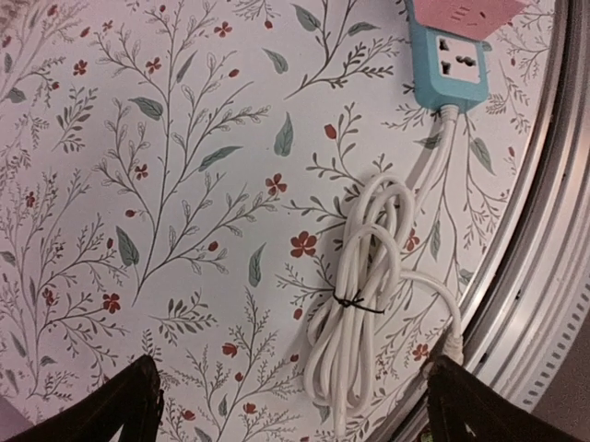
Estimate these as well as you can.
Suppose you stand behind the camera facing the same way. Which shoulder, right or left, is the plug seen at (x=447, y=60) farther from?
left
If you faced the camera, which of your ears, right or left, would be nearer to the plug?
left
